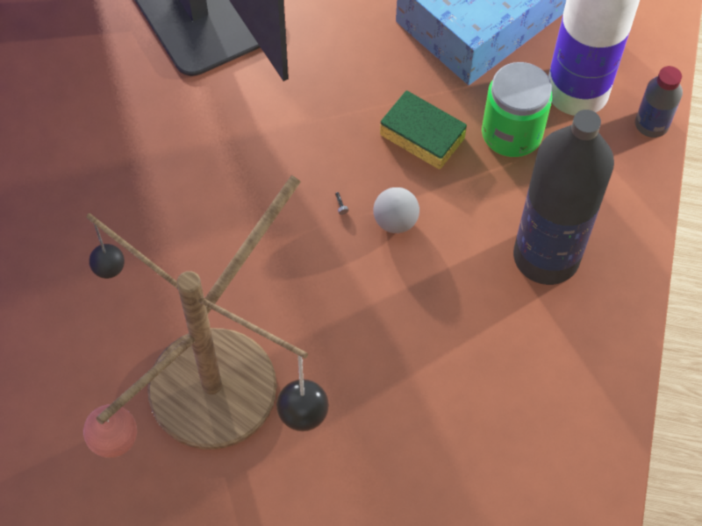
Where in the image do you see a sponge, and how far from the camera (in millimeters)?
(423,129), 1746 millimeters

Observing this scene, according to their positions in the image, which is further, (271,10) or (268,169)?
(268,169)

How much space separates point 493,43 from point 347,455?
1.988 feet

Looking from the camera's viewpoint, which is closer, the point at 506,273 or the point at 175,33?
the point at 506,273

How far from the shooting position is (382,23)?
6.132 feet

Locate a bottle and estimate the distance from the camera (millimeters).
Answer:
(660, 103), 1713 millimeters

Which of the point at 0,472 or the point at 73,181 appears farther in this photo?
the point at 73,181

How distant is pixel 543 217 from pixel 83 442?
2.015ft

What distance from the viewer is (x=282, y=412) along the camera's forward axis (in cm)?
139.1

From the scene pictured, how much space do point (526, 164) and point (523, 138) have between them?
5.1cm

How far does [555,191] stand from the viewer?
4.861 feet

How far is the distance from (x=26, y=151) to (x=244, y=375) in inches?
17.90

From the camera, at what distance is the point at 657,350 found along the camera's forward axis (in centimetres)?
163.4

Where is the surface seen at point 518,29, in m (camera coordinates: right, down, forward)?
(0.232, -0.324, 1.802)

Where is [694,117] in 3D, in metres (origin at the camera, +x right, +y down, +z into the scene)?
(0.707, -0.301, 2.679)

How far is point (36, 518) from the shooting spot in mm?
1527

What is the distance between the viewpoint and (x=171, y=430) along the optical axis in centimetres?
156.4

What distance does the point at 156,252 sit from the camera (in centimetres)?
169.2

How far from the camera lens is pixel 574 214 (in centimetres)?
151.4
